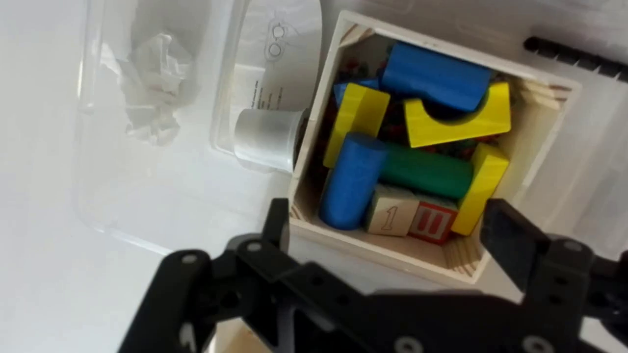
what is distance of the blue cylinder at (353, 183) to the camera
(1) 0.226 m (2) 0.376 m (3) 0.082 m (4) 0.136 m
1

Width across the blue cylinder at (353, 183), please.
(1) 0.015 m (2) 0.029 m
2

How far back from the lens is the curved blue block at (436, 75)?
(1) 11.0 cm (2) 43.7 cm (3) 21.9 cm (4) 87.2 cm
3

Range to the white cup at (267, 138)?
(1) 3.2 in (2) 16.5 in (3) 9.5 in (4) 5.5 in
3

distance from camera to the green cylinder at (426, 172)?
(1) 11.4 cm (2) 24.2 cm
2

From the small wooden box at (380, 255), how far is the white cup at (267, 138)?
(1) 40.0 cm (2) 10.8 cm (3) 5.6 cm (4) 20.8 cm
2

